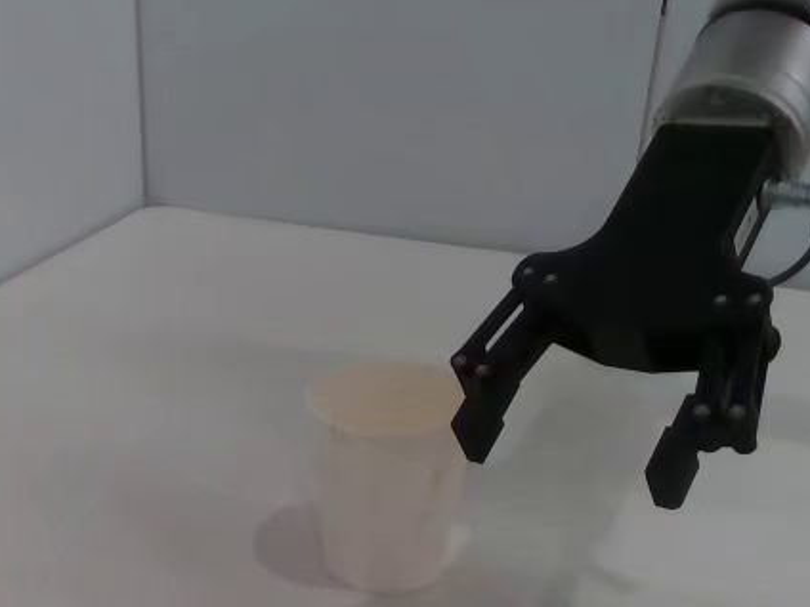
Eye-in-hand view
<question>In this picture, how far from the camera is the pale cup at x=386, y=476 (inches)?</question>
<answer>17.8 inches</answer>
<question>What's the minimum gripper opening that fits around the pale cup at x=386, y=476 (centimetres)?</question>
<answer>6.1 centimetres</answer>
